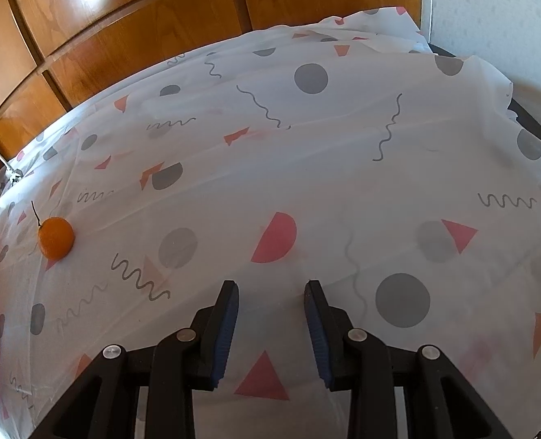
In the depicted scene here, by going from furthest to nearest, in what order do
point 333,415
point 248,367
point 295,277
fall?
1. point 295,277
2. point 248,367
3. point 333,415

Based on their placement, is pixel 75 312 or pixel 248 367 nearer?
pixel 248 367

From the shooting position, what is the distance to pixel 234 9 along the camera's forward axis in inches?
12.10

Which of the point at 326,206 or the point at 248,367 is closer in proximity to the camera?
the point at 248,367

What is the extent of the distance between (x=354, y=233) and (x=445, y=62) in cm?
18.3

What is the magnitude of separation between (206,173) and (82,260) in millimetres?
132

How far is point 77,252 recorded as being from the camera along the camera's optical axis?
0.567 ft

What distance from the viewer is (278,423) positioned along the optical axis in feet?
0.288

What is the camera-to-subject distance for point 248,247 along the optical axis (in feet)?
0.482

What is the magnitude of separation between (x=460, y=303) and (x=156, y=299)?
0.574 ft

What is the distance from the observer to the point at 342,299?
0.390 feet

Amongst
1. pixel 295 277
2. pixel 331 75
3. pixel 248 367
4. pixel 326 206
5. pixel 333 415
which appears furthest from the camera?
pixel 331 75

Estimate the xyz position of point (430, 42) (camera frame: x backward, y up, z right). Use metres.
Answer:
(-0.350, 0.380, 0.343)

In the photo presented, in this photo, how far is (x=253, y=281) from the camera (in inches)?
5.26

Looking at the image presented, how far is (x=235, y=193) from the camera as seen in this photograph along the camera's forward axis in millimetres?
173

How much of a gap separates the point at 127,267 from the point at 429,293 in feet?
0.629

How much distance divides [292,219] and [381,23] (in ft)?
1.172

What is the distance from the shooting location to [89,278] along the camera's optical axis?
0.155 m

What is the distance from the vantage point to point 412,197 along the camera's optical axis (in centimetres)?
14.4

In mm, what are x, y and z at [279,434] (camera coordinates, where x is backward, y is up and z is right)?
(-84, -99, 4)

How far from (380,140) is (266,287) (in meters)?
0.139

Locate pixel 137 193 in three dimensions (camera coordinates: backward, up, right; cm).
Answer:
(-19.7, 2.3, -11.6)

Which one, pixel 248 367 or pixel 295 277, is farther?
pixel 295 277
